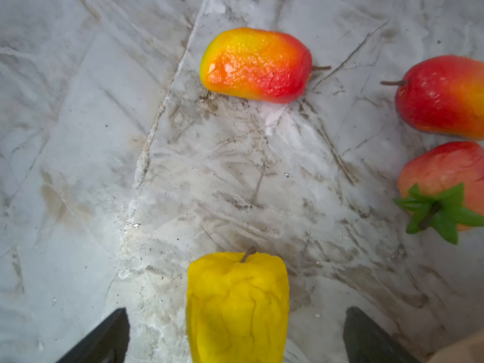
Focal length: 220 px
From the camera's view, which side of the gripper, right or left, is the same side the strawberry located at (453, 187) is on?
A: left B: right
B: right
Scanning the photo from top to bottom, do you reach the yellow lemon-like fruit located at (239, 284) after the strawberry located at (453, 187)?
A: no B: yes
B: yes
